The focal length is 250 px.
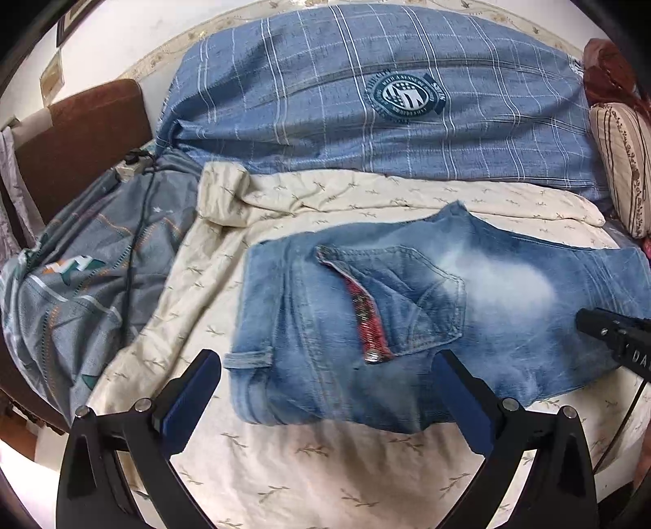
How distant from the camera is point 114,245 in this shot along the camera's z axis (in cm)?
25.8

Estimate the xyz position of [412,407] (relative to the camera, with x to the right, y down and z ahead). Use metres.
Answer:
(0.056, 0.082, 0.137)

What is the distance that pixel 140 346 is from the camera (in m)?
0.207

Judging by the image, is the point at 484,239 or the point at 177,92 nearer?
the point at 484,239

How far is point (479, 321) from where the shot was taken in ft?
0.616

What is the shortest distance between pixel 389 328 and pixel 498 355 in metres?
0.103

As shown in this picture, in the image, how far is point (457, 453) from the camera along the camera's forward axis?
134mm

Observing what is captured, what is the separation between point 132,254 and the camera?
26.4cm

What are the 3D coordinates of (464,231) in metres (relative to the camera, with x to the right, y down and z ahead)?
(0.154, -0.053, 0.240)

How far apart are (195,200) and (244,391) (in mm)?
360

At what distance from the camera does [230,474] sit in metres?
0.142

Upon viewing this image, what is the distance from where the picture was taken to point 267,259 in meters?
0.245

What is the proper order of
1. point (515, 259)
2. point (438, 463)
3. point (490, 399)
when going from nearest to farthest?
1. point (490, 399)
2. point (438, 463)
3. point (515, 259)

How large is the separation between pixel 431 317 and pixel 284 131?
0.386 metres

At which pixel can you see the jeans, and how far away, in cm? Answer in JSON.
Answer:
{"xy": [366, 326], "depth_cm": 17.8}

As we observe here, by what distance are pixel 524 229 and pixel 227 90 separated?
23.91 inches

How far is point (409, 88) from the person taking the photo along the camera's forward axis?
35.4 centimetres

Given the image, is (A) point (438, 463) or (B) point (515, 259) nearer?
(A) point (438, 463)
